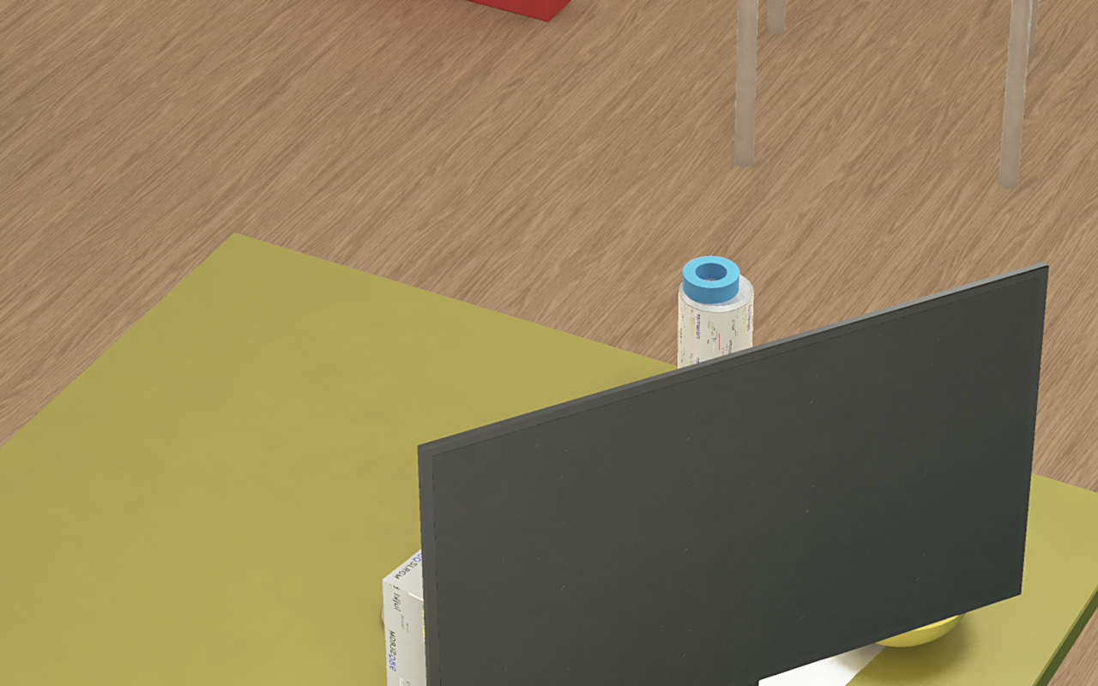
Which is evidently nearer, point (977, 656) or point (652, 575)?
point (652, 575)

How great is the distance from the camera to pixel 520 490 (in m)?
2.912

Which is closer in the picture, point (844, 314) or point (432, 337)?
point (432, 337)

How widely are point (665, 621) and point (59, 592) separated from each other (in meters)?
0.679

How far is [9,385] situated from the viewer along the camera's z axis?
481.0 centimetres

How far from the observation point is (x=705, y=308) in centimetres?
356.8

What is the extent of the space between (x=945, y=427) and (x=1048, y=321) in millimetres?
1851

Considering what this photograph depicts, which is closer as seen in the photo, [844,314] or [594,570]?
[594,570]

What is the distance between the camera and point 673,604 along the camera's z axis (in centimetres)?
305.8

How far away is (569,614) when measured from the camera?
3010mm

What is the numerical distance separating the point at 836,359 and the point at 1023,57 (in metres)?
2.141

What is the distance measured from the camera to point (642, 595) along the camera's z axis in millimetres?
3036

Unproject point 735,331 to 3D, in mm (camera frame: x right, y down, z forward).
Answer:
(184, -11, 3585)

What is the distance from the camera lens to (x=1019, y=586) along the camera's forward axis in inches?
127.68

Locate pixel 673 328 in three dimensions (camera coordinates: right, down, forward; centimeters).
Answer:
(16.9, -1.9, 490.2)

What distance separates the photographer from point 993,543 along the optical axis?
3.196 meters

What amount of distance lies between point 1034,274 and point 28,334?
85.40 inches

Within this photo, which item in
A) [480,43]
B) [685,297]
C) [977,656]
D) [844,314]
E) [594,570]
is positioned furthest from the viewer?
[480,43]

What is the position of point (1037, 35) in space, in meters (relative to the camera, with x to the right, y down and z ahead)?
(0.743, -0.468, 5.523)

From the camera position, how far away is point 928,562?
3172 mm

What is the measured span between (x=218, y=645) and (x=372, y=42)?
89.41 inches

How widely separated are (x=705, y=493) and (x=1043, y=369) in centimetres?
188.9

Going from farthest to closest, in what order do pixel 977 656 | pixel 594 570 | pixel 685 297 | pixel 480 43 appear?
1. pixel 480 43
2. pixel 685 297
3. pixel 977 656
4. pixel 594 570
